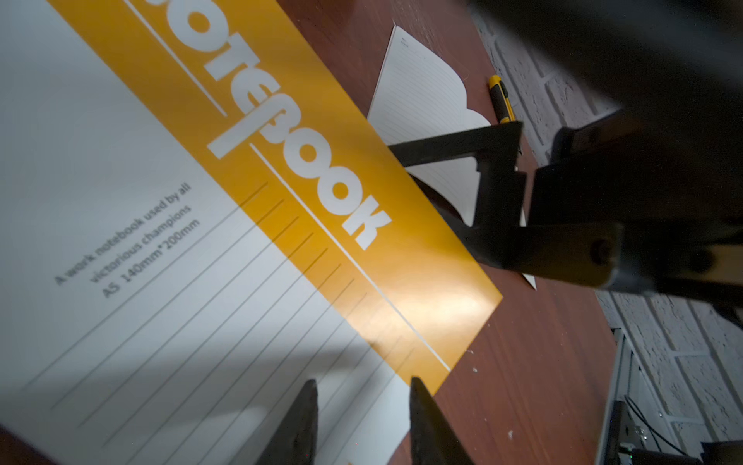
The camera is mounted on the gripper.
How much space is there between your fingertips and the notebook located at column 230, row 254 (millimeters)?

69

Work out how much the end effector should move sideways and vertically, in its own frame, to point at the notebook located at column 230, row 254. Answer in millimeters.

left by 52 / up by 38

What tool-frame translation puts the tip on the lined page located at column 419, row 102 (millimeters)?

right by 56 / up by 85 / forward by 240

